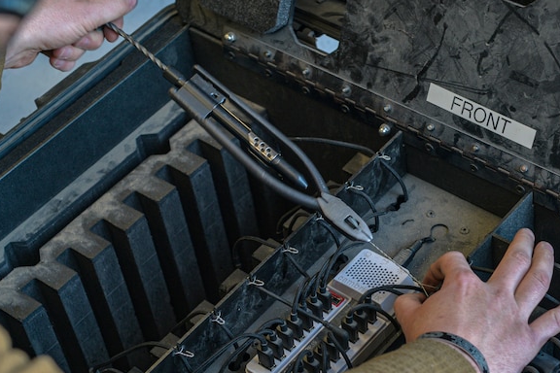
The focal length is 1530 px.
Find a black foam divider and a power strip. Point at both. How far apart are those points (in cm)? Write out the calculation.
Black foam divider: at (202, 219), depth ≈ 153.7 cm
Power strip: at (337, 311), depth ≈ 137.7 cm
Difference across the image ≈ 15.4 cm
Depth difference = 153.7 − 137.7 = 16.0 cm
Total distance = √(difference across the image² + depth difference²) = √(15.4² + 16.0²) = 22.2 cm
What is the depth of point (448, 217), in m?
1.460
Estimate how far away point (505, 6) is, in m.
1.357
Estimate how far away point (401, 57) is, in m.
1.442
